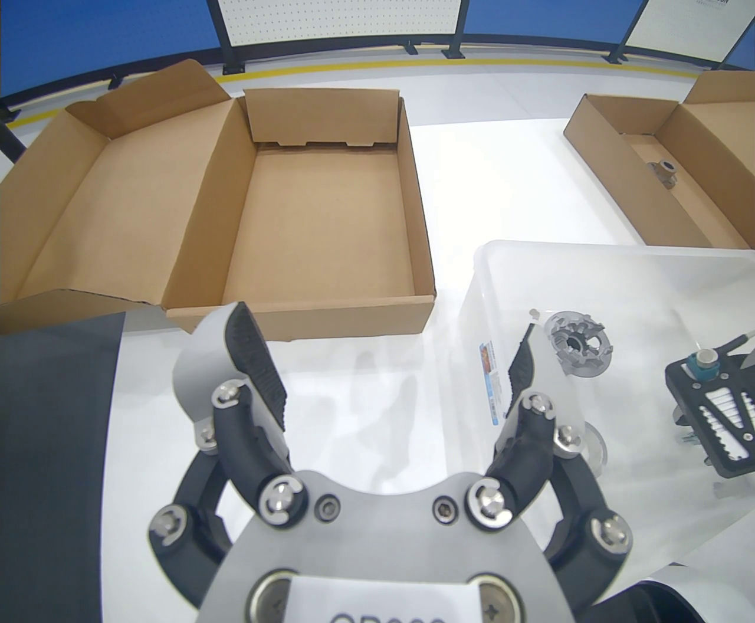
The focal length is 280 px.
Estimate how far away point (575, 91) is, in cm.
141.6
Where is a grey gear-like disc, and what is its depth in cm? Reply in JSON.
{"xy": [578, 347], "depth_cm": 23.3}
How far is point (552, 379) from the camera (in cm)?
9.4
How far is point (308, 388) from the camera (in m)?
0.26
